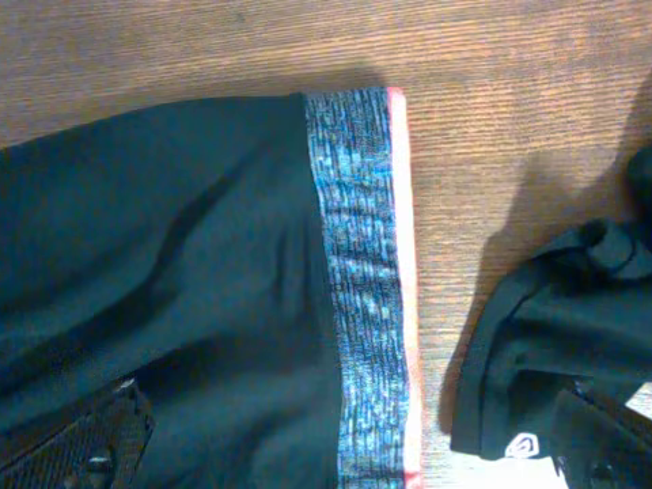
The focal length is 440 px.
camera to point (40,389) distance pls 246 mm
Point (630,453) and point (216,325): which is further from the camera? point (216,325)
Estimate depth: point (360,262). 220 mm
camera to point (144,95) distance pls 236 mm
